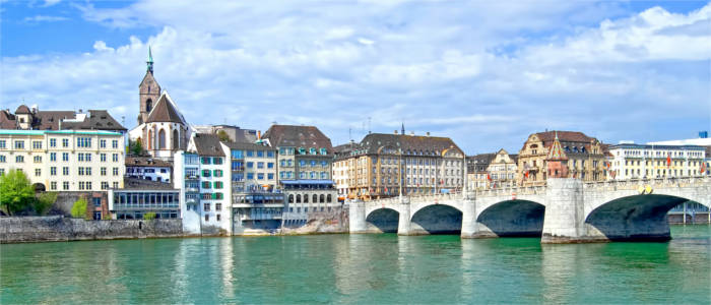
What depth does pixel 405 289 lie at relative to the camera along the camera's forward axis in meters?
46.4

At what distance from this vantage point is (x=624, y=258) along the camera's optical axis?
5878 centimetres

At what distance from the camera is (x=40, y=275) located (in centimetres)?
5425

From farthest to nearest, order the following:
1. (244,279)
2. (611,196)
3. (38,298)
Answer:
(611,196) > (244,279) > (38,298)

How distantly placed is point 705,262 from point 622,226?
1675 centimetres

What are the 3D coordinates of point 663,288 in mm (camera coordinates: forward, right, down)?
(44406, 17960, 7900)

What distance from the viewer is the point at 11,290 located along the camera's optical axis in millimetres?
47250

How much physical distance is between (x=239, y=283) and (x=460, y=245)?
32753 mm

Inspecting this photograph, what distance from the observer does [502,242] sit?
78500mm

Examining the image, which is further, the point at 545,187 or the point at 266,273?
the point at 545,187

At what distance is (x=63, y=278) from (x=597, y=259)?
3878 cm

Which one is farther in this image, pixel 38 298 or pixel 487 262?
pixel 487 262

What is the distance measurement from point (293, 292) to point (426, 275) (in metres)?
11.5

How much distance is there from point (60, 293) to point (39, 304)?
360cm

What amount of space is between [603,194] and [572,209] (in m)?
3.56

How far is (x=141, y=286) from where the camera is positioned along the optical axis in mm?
49000

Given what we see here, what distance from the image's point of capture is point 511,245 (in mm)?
74375

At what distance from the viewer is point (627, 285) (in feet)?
151

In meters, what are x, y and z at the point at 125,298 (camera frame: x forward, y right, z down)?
(44.19, -13.34, 8.45)

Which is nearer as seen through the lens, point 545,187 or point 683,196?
point 683,196

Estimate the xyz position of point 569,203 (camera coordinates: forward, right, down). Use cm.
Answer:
(6881, 1930, 463)

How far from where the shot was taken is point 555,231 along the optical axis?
69625 mm

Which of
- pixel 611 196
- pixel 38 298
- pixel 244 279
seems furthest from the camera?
pixel 611 196
